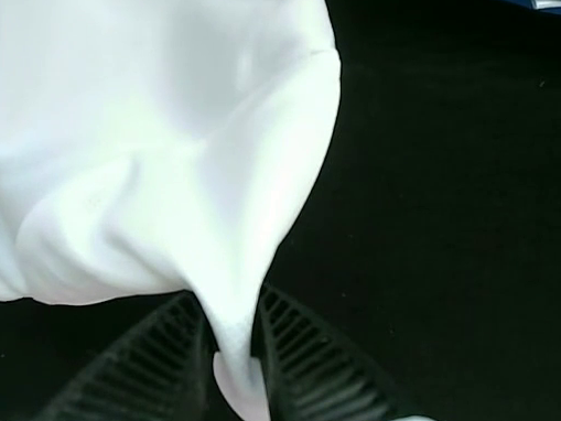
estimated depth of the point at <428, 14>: 20.8 cm
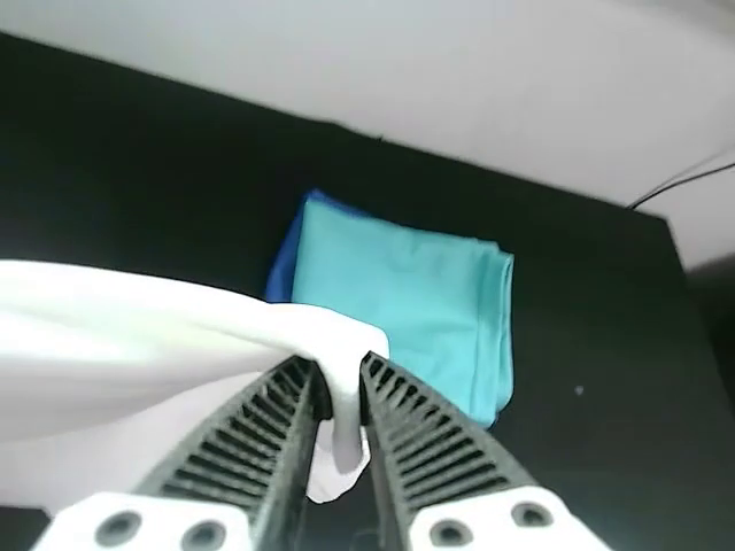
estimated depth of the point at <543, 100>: 47.3 cm
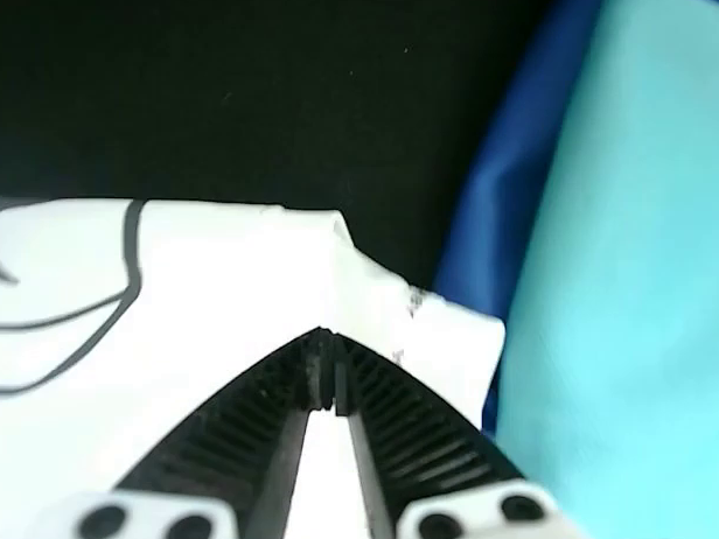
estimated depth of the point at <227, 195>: 16.3 cm
